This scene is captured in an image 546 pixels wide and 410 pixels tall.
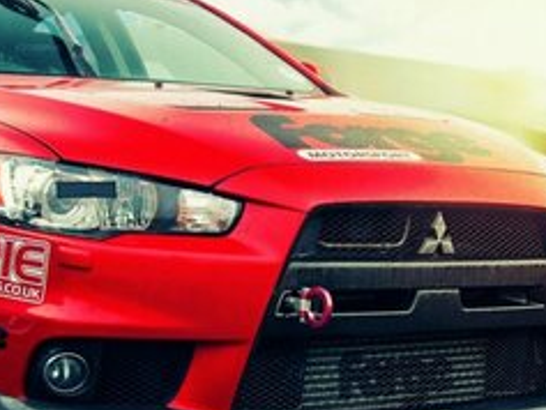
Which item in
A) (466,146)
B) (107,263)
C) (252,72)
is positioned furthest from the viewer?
(252,72)

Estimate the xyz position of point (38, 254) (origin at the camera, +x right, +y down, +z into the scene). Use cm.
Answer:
(-52, 11, 326)

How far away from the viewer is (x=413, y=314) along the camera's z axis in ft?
11.6

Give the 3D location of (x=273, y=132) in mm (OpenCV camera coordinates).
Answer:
(0, -177, 3597)

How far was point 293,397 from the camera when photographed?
343cm

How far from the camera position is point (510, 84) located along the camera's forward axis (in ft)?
37.1

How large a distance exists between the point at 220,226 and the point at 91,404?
1.62 feet

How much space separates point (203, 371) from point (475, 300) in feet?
2.56

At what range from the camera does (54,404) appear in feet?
10.8

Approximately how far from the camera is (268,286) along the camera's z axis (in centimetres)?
329

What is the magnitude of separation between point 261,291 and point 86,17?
72.7 inches

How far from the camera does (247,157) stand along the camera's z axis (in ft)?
11.1

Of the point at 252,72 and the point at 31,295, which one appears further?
the point at 252,72

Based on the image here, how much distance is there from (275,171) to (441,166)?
1.63 ft

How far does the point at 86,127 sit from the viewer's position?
3389 mm

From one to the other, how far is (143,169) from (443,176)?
0.78 metres

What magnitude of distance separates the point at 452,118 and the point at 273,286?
1147 millimetres

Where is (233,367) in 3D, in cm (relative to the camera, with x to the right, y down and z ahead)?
(-9, 36, 330)

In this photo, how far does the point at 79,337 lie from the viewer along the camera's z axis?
3231 mm

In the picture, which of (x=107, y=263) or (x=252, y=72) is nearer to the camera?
(x=107, y=263)

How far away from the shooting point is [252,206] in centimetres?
331

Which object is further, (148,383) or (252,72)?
(252,72)

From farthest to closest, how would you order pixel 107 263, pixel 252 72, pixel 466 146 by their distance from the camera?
pixel 252 72 > pixel 466 146 > pixel 107 263
